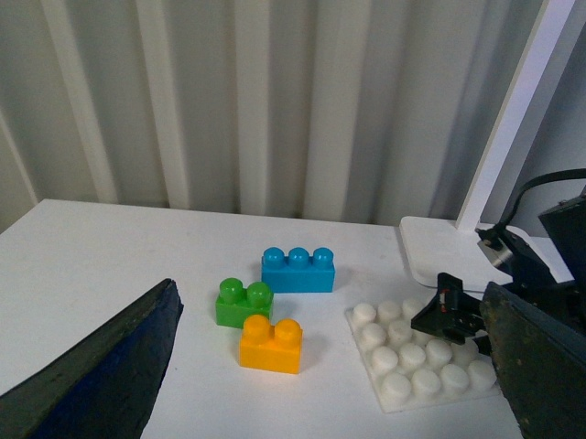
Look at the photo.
**Tell me the gap between the fingertips and the blue brick near (298,272). [metres] Just the number.**
0.375

**Tell me the gap between the fingertips and the yellow block. [metres] Just the number.**
0.295

